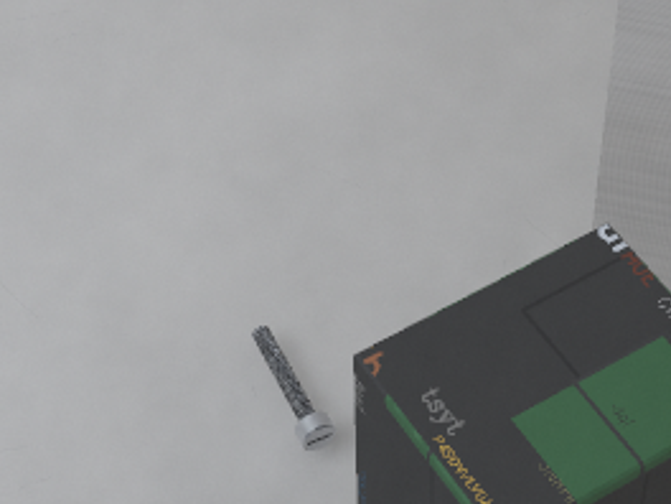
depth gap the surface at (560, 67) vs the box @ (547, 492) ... 25.0cm
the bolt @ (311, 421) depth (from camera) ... 60.6cm
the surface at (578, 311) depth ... 48.7cm
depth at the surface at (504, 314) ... 48.7cm
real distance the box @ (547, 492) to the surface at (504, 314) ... 4.9cm
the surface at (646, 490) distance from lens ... 47.2cm
